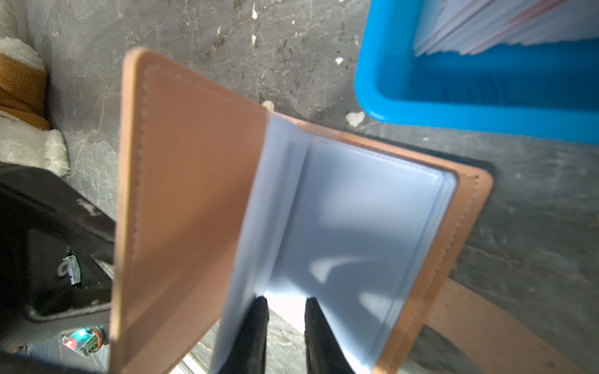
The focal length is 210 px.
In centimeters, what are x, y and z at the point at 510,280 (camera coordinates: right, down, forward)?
(8.2, 3.2, 7.8)

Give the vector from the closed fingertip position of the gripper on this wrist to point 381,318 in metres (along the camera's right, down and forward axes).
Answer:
(0.042, 0.006, 0.002)

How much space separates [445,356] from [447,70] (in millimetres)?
108

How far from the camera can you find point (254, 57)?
0.124 metres

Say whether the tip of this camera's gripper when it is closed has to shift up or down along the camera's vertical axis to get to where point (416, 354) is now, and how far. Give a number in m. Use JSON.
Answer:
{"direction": "down", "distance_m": 0.019}

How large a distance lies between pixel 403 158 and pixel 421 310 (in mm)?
61

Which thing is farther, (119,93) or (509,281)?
(119,93)

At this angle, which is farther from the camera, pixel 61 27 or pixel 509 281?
pixel 61 27

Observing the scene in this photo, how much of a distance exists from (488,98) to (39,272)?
182 mm

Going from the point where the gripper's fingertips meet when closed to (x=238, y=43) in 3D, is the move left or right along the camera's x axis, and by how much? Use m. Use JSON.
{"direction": "left", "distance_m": 0.031}

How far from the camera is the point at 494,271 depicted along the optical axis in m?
0.079

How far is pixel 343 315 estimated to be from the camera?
0.344ft

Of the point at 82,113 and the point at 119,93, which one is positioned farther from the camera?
the point at 82,113

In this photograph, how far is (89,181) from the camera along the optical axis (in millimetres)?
255

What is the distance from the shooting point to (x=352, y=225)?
0.326 ft

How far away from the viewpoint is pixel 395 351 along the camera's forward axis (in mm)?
96

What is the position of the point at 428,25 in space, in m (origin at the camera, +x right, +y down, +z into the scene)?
(0.046, -0.049, 0.068)

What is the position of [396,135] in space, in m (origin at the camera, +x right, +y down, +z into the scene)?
(0.047, -0.021, 0.091)

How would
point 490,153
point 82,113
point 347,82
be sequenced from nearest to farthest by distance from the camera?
point 490,153
point 347,82
point 82,113

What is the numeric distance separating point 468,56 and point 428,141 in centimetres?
3.0

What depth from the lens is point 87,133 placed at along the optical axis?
0.801 ft

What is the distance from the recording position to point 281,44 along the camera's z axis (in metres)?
0.115

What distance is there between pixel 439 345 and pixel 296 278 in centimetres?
6.8

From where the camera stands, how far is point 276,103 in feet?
0.392

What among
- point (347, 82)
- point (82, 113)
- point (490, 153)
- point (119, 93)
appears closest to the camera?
point (490, 153)

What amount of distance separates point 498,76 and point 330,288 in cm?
10.5

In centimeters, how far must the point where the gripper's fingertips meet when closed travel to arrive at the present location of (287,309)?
3.2
